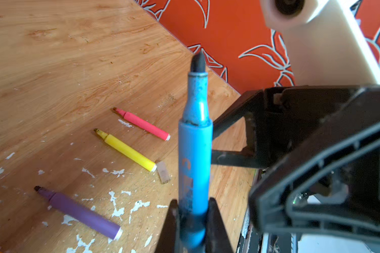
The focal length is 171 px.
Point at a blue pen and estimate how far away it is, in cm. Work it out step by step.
Location: (194, 149)
Opposite edges: (178, 159), (211, 161)
Size in the image = sqrt((211 - 178)^2 + (161 - 159)^2) = 33 px
Actual size ≈ 1.4 cm
Depth = focal length * actual size / size in the image = 171 * 1.4 / 33 = 7.3 cm
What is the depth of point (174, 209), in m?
0.078
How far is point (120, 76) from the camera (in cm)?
39.3
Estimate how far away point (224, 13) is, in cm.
58.1
